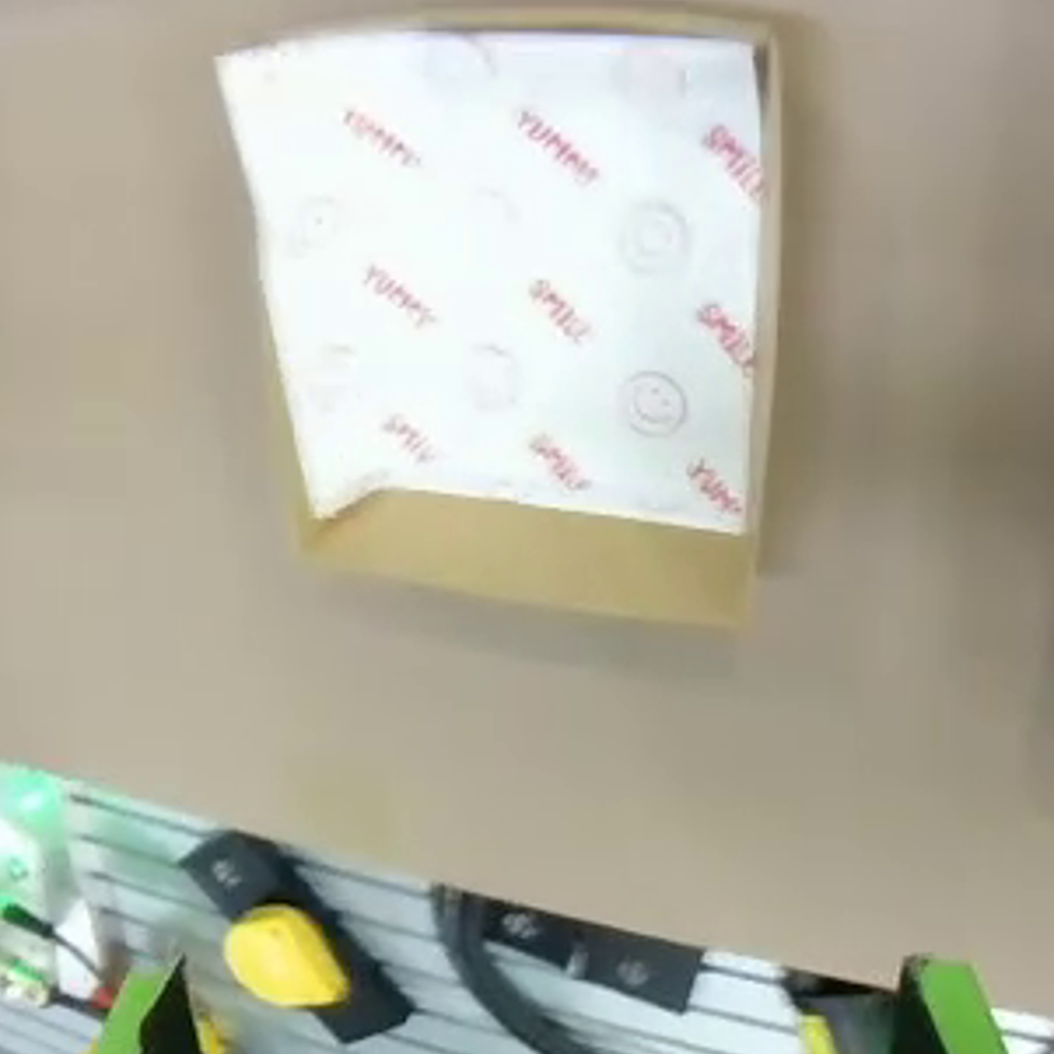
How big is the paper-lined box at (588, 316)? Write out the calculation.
Physical size ≈ 12.9 cm
Opposite edges: (267, 316), (775, 316)
Size in the image = 775 - 267 = 508 px
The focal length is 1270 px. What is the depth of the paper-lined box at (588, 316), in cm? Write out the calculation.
Distance from the camera = focal length · physical size / size in the image = 1270 · 12.9 / 508 = 32.2 cm
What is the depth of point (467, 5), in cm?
28.6
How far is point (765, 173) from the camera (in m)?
0.279
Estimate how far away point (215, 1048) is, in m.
0.794
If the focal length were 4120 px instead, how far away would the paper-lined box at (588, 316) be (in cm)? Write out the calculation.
Distance from the camera = focal length · physical size / size in the image = 4120 · 12.9 / 508 = 104.6 cm
